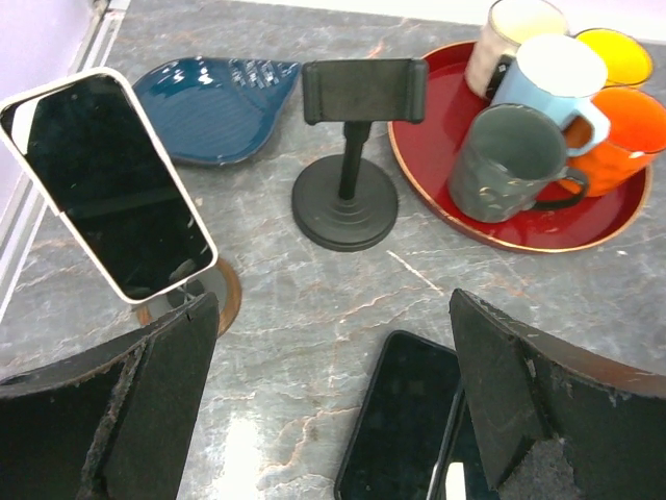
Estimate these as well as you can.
Comparing the mugs at pixel column 515, row 160 and the black stand at pixel column 349, row 156, the more distant object is the mugs.
With the surface at column 353, row 159 set to zero depth, the blue plate at pixel column 213, row 94 sits at 0.11 m.
The surface at column 42, row 253 and the blue plate at pixel column 213, row 94 sit about 0.24 m from each other.
From the lens, the white phone at pixel column 105, row 188 is about 0.26 m away.
